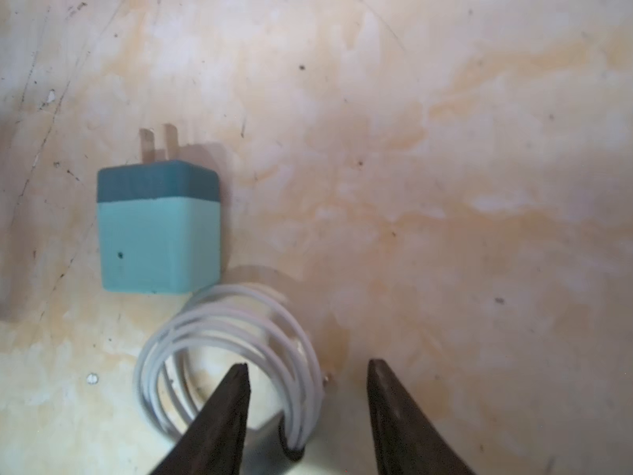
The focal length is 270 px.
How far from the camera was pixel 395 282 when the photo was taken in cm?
10.1

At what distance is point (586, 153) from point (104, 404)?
0.224 metres

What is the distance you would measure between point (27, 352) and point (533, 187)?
0.829 feet

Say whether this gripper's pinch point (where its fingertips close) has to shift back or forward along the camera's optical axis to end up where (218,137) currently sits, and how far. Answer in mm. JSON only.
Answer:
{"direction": "forward", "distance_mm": 21}

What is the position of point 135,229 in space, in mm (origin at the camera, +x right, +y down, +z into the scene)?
(-66, -3, 95)

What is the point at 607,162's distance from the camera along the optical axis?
87 mm

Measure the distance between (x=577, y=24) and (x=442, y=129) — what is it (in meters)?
0.049

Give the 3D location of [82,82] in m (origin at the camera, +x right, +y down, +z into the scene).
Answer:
(-0.125, -0.078, 0.135)

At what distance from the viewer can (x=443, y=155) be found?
9.7 cm

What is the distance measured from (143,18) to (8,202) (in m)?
0.127

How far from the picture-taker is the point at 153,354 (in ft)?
0.320

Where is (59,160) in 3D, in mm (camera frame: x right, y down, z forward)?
(-141, -39, 139)

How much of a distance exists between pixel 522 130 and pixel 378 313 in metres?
0.076

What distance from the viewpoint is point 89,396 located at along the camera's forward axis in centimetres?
13.3

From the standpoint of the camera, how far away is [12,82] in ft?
0.485

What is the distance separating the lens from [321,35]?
10.7cm

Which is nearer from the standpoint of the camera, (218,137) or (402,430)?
(402,430)

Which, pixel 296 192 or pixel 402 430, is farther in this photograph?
pixel 296 192

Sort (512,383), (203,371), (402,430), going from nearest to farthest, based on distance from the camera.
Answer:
(402,430) < (512,383) < (203,371)

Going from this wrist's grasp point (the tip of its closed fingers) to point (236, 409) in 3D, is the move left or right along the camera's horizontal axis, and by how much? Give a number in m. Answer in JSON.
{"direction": "left", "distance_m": 0.021}

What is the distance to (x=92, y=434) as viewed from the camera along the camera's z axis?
132mm

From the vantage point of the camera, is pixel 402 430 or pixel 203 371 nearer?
pixel 402 430

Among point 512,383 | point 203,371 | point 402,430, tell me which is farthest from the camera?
point 203,371

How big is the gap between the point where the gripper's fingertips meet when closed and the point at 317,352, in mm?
13

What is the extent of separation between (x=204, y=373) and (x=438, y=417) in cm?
9.5

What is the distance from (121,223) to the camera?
96 millimetres

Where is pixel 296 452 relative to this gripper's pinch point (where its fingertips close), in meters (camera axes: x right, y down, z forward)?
(-0.004, 0.026, 0.005)
